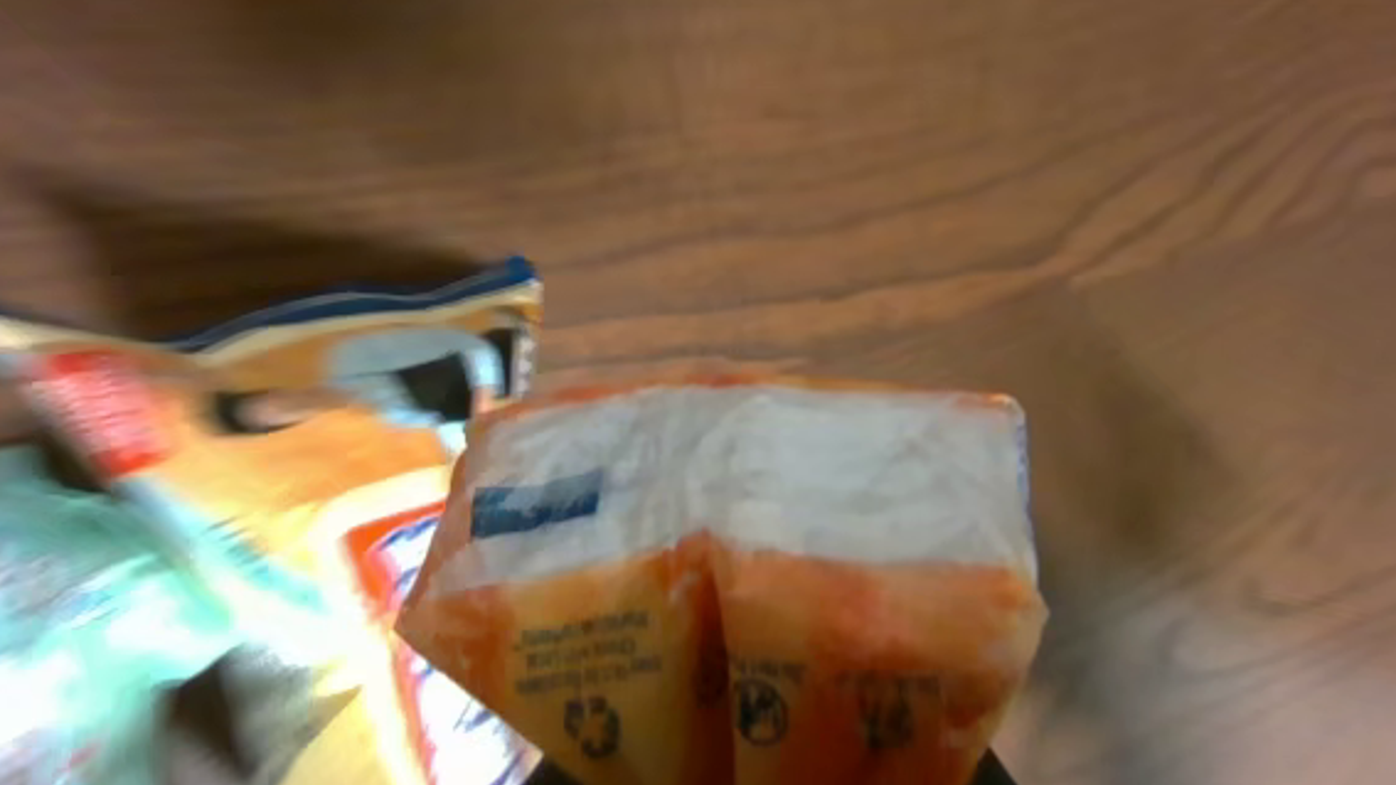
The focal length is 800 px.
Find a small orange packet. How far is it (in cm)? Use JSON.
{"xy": [727, 599], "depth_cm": 6.6}
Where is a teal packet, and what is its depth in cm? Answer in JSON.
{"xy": [87, 623], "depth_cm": 18.5}
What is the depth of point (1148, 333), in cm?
37.2
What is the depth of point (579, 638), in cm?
6.7
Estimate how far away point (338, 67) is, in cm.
22.4
